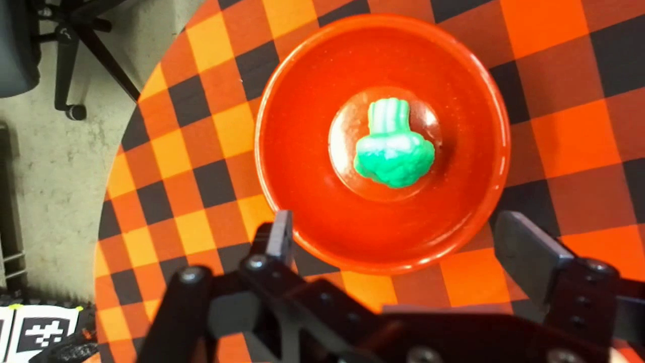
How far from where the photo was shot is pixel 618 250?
0.233 meters

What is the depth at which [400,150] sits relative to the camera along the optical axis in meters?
0.237

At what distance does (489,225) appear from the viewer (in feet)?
0.862

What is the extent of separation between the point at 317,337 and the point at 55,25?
176.2 centimetres

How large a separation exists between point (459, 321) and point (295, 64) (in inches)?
7.50

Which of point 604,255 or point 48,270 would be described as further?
point 48,270

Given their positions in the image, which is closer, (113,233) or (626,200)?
(626,200)

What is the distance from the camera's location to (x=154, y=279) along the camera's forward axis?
409 millimetres

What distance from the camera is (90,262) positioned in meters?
1.715

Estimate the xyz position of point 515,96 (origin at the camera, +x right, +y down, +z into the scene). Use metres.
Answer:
(0.126, -0.056, 0.242)

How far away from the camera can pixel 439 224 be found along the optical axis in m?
0.252

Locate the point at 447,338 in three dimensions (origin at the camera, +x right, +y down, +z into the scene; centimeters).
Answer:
(2.9, 3.7, 8.7)

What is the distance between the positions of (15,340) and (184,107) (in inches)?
59.08

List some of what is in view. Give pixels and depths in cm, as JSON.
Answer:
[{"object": "bowl", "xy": [302, 81], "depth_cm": 25.2}, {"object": "broccoli", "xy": [393, 146], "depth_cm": 23.8}]

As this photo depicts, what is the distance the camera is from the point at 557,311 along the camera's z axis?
8.9 cm

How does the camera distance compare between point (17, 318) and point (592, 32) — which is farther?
point (17, 318)

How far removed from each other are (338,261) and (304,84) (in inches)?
4.89

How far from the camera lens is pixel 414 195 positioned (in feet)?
0.897
